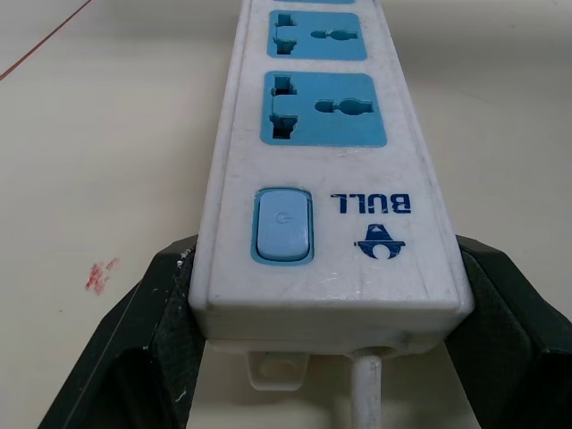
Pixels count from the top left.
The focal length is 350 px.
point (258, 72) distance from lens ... 4.3 in
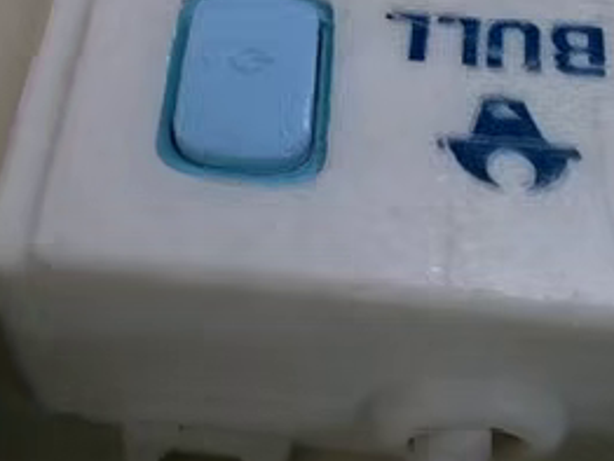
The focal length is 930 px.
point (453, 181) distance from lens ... 2.9 in
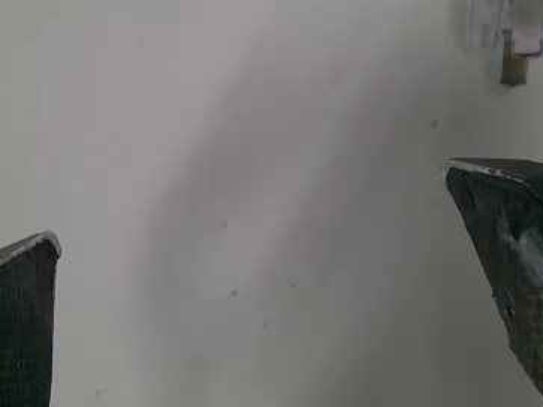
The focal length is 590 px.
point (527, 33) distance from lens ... 5.8 in
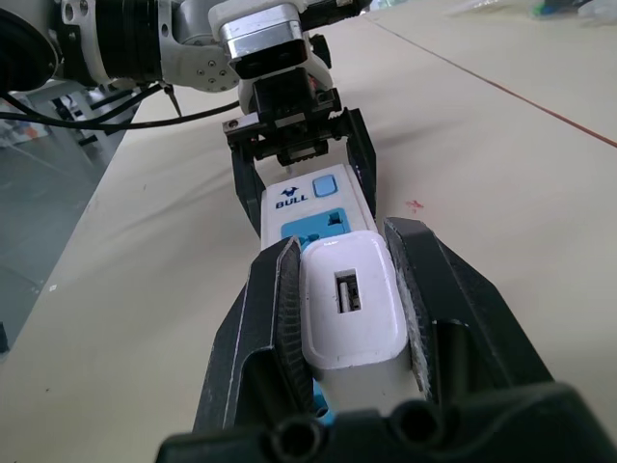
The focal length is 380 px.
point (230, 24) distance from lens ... 6.8 in
